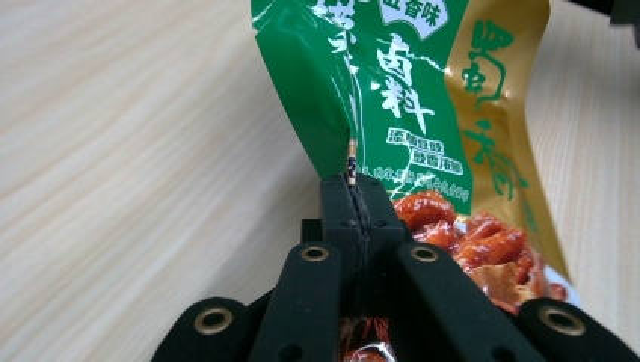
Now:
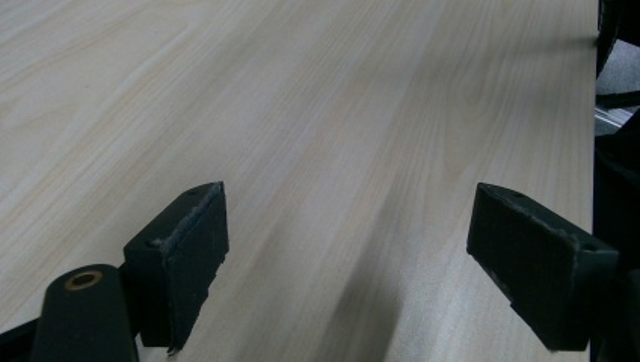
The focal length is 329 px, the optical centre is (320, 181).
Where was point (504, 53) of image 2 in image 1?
out of view
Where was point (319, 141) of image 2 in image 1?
out of view
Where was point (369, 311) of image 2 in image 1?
out of view
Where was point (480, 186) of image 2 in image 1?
on the gripper
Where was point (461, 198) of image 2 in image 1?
out of view
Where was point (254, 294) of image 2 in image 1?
out of view
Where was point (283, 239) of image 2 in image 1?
out of view
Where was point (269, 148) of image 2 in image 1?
out of view
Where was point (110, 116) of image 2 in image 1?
out of view
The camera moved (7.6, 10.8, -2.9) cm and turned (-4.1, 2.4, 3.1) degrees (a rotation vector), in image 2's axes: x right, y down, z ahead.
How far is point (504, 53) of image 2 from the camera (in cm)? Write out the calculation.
Match in image 1: out of view, so can't triangulate
Estimated depth ≈ 20.5 cm
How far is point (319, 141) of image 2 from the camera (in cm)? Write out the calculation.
Match in image 1: out of view, so can't triangulate
Estimated depth ≈ 15.5 cm
